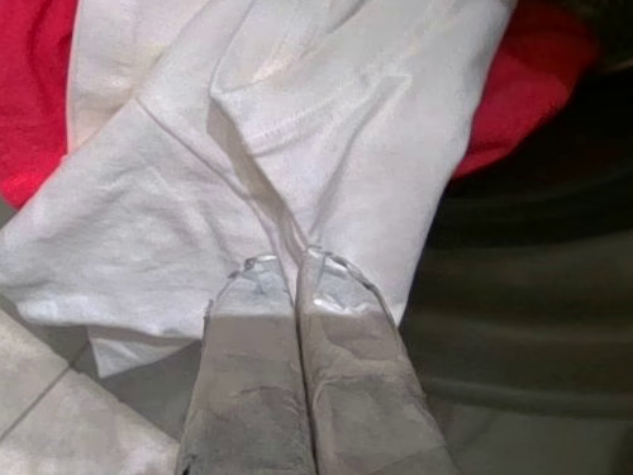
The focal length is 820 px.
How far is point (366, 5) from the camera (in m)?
0.325
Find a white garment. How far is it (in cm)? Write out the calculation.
Location: (291, 28)
Endpoints: (79, 4), (458, 160)
Size in pixels = sqrt((458 - 79)^2 + (160 - 4)^2) = 410 px
True size ≈ 17.6 cm
Depth = focal length * true size / size in pixels = 820 * 17.6 / 410 = 35.2 cm
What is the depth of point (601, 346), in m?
0.336
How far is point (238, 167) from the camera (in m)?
0.347
